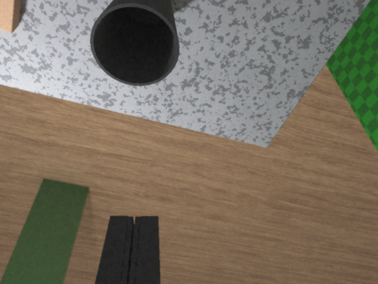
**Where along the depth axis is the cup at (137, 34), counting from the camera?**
Roughly 36 cm from the viewpoint.

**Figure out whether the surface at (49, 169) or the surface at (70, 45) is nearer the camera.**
The surface at (70, 45) is closer.

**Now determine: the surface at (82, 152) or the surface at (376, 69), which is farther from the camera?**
The surface at (82, 152) sits farther back.

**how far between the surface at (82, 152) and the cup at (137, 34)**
156 cm

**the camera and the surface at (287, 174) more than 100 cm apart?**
yes

